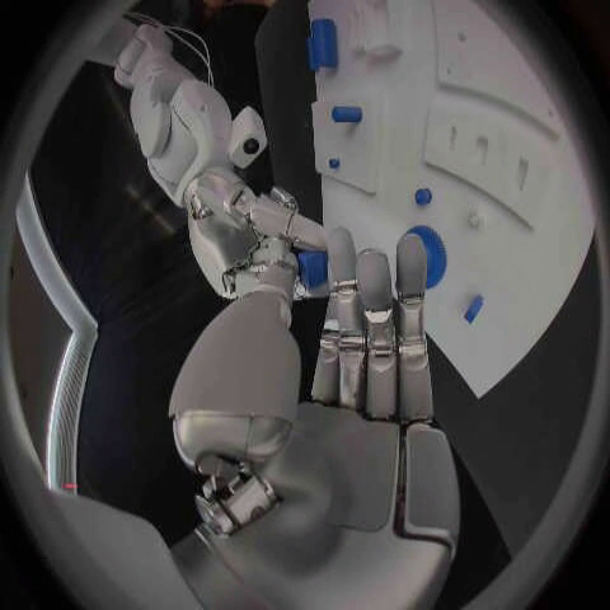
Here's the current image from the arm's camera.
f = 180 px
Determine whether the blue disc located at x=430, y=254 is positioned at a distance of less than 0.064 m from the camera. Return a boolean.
false
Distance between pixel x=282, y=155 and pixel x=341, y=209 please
0.271 m
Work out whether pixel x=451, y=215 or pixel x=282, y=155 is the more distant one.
pixel x=282, y=155
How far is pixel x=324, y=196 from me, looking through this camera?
0.322 m
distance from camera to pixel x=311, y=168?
0.322 m
